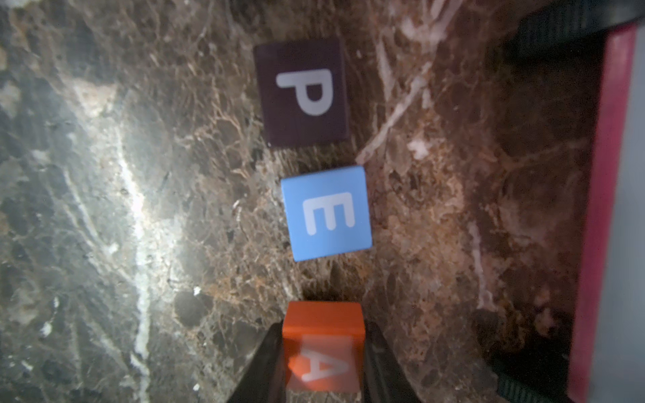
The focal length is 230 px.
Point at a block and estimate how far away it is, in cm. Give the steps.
Position in the image: (326, 197)
Opposite edges: (321, 171), (335, 254)
Apparent size = sqrt((335 - 321)^2 + (254 - 171)^2) = 84 px
Actual size: about 2.9 cm
Depth = focal length * actual size / apparent size = 230 * 2.9 / 84 = 7.9 cm
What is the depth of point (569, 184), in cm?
10.5
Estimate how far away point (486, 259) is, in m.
0.108
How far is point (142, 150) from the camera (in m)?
0.089
